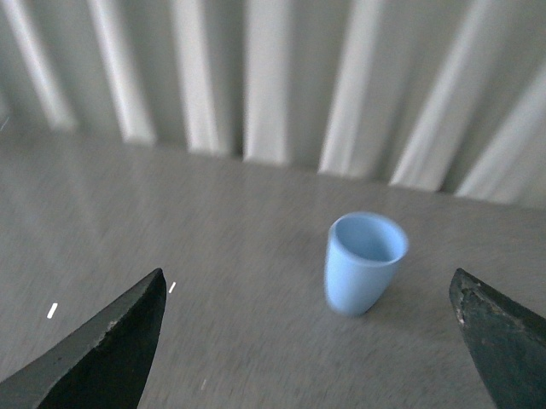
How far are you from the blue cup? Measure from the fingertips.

0.322 m.

